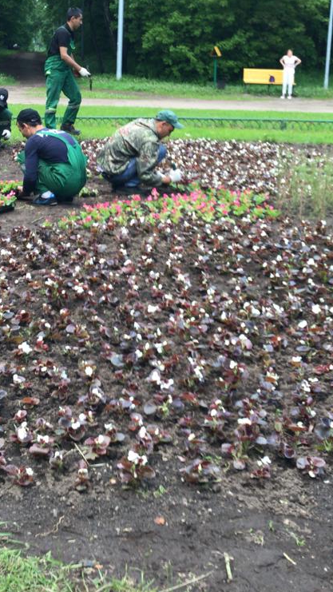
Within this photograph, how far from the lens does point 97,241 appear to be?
7.25 meters

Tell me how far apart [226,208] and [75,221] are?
1540 mm

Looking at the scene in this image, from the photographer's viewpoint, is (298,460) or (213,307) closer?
(298,460)

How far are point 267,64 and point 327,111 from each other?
1435 cm

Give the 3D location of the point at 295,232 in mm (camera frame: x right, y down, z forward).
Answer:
(1150, -572, 7713)

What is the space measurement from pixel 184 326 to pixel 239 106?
65.5 ft

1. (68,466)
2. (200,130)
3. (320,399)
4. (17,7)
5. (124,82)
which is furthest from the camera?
(17,7)

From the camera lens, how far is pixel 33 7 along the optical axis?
172 feet

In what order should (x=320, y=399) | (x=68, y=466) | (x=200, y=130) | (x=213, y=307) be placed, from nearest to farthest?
1. (x=68, y=466)
2. (x=320, y=399)
3. (x=213, y=307)
4. (x=200, y=130)

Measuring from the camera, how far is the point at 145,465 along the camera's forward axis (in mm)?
4169

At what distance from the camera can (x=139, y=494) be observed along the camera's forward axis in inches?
159

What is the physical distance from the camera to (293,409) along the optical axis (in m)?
4.79

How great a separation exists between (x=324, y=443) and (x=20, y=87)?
27793mm

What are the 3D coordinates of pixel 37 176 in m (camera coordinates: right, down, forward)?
(-1.29, -1.20, 8.59)

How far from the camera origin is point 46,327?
217 inches

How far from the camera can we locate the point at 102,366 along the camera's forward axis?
5195 mm

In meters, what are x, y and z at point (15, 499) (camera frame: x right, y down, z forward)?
(-0.67, 0.90, 3.93)

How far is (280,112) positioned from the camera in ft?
67.6

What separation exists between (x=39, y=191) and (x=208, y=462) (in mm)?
5056

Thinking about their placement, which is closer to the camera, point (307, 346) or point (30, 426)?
point (30, 426)

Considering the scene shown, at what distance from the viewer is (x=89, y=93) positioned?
26854 mm

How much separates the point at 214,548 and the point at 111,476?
0.69 metres

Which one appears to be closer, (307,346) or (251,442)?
(251,442)
